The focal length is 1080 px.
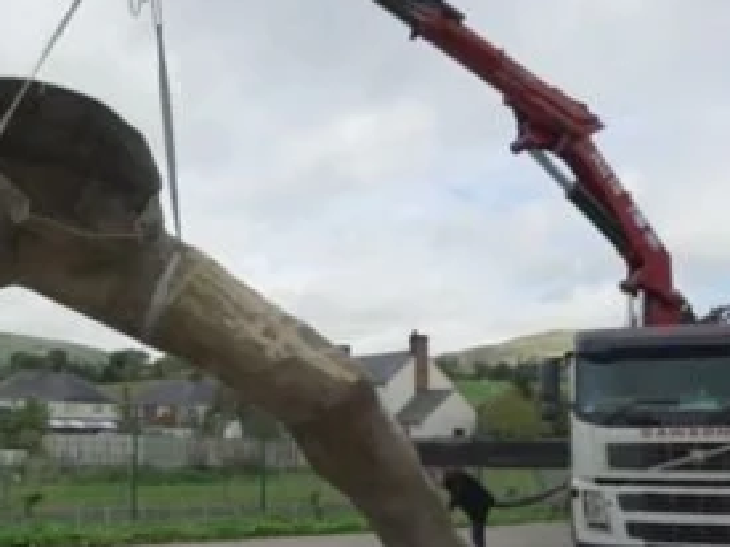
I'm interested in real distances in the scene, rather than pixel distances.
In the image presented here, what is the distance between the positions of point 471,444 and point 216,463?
13.3 m

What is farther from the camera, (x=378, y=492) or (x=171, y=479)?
(x=171, y=479)

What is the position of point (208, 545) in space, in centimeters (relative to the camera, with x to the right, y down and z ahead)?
(-218, 378, 1496)

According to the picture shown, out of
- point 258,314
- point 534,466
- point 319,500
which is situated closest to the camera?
point 258,314

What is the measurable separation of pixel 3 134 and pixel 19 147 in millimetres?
160

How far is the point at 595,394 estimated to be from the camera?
1056 cm

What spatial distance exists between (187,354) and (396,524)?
3201mm

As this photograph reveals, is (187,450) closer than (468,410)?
Yes

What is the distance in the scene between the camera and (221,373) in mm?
9103

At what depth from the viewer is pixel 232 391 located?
9749mm

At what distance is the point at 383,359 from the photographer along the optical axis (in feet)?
233

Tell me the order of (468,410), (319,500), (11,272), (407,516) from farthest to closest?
(468,410) > (319,500) > (407,516) > (11,272)

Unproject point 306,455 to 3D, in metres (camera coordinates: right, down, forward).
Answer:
(-0.57, 1.73, 10.33)

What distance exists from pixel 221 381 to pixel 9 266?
2328 millimetres

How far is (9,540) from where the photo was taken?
1328 cm

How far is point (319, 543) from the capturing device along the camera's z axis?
51.5 ft

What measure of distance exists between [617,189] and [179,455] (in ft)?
51.4

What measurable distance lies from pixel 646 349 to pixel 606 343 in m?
0.37

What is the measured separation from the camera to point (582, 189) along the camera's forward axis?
14.2 meters

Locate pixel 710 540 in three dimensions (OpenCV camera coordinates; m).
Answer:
(3.01, 2.34, 9.82)

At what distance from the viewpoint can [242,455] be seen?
25.9 metres

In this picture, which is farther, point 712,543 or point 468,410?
point 468,410

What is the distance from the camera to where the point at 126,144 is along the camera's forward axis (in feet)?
26.0
